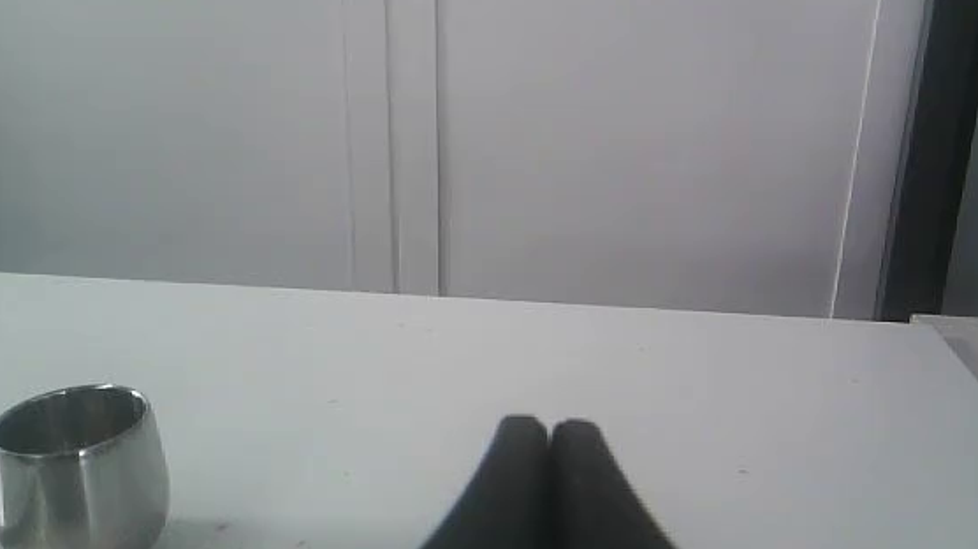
- Determine how far the end effector tips are from the cup.
- Approx. 14 inches
